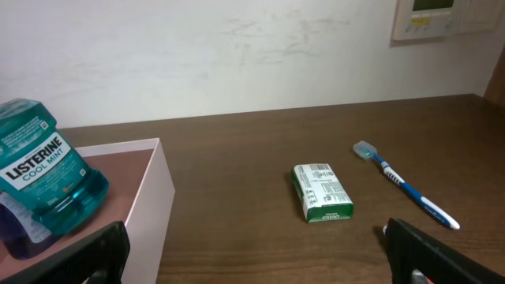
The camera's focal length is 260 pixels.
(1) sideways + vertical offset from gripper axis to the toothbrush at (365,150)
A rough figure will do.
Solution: right by 188 mm, down by 118 mm
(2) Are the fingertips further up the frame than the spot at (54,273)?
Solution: yes
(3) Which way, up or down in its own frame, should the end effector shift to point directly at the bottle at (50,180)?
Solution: down
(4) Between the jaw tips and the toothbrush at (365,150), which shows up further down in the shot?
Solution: the jaw tips
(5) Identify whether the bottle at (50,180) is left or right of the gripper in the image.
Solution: left
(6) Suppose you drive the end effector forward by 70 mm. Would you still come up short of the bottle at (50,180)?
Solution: yes
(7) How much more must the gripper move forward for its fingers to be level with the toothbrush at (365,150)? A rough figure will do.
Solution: 307 mm
